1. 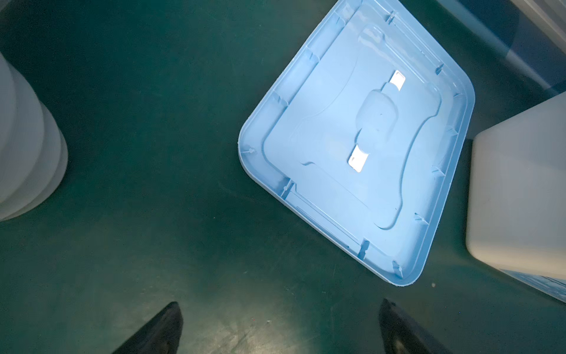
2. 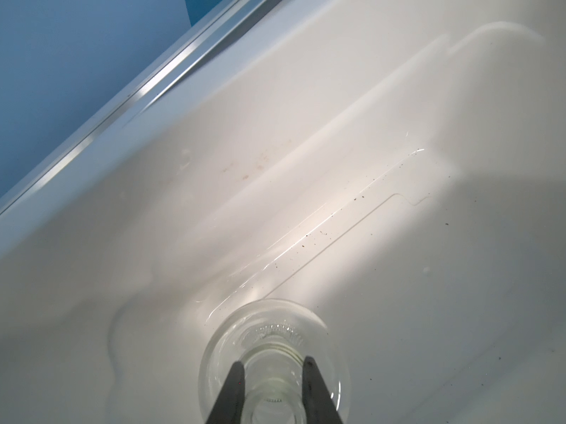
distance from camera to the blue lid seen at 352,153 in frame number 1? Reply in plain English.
It's about 0.229 m away.
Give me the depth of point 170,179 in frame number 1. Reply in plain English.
Point 170,179 in frame number 1 sits about 0.174 m away.
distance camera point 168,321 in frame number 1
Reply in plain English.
Looks like 0.082 m.
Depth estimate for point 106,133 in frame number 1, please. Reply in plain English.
That's 0.165 m.
